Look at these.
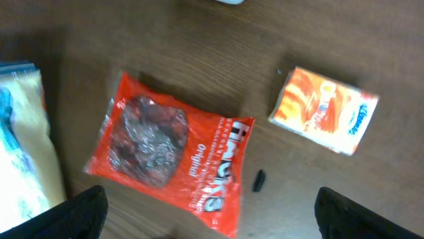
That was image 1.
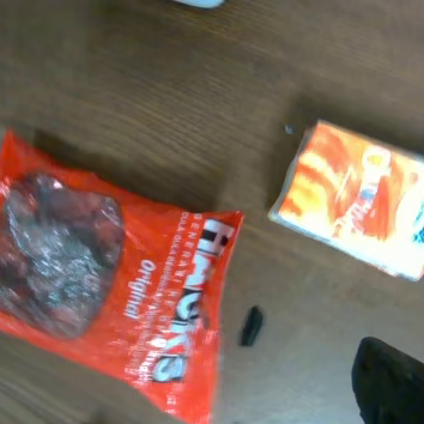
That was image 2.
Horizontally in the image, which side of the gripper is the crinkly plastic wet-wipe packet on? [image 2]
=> right
